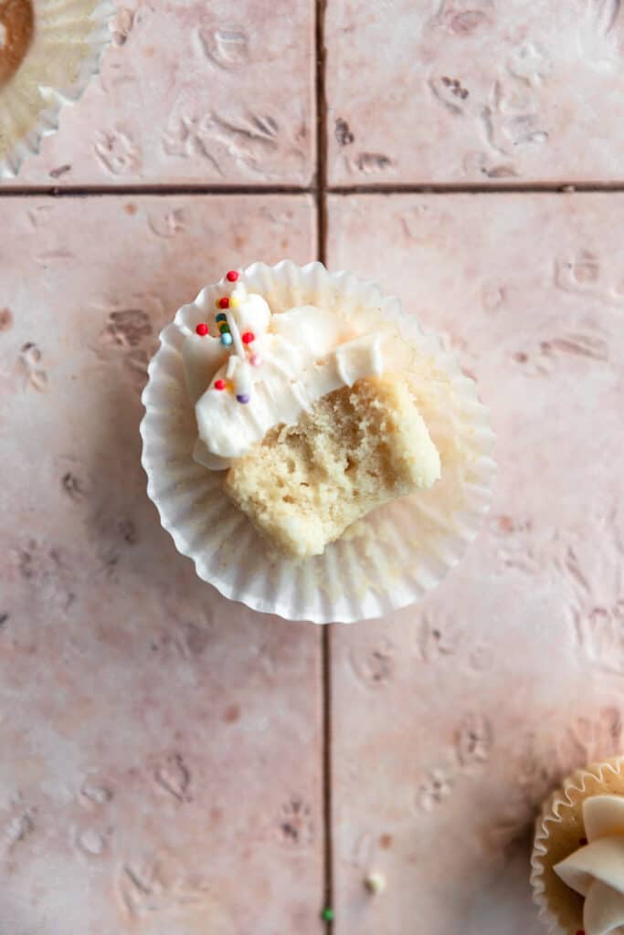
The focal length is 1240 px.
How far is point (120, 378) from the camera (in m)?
0.248
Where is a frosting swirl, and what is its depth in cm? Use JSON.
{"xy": [274, 367], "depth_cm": 21.7}
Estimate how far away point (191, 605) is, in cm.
25.1
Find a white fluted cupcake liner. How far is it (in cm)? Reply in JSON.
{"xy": [376, 538], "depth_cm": 23.5}
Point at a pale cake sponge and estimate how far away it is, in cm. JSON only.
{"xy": [334, 466], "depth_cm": 22.2}
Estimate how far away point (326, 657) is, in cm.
25.3
